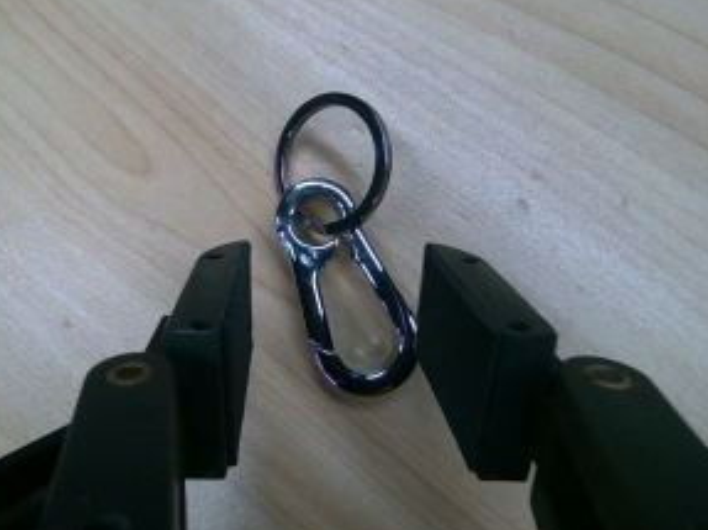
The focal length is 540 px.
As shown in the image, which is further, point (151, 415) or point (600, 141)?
point (600, 141)

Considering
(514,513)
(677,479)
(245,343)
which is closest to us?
(677,479)

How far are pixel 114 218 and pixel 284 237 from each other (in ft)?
0.135

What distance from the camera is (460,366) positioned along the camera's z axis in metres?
0.083

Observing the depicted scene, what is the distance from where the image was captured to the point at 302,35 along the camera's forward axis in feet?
0.423

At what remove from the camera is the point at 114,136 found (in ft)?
0.407

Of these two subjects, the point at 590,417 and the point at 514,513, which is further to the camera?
the point at 514,513

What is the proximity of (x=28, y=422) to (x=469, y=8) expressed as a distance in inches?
5.59

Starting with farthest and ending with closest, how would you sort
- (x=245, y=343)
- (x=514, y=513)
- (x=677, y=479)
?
1. (x=514, y=513)
2. (x=245, y=343)
3. (x=677, y=479)

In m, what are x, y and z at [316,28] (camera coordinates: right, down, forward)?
(-0.009, -0.057, 0.129)

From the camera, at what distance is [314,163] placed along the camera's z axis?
0.411ft

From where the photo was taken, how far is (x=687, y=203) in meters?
0.128

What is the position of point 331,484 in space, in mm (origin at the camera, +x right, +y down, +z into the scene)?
(-5, 48, 117)

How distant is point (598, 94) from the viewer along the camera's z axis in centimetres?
13.0

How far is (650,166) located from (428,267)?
6.8 centimetres

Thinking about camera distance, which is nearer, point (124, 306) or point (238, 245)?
point (238, 245)

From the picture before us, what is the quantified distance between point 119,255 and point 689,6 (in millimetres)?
145

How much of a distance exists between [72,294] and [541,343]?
10.1cm

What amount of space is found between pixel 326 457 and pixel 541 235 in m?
0.069

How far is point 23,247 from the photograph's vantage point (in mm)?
120

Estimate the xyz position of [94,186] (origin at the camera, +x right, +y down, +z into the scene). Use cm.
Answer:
(-6.2, -1.9, 12.2)

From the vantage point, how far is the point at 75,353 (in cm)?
11.7

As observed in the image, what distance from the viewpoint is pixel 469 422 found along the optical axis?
8.0cm
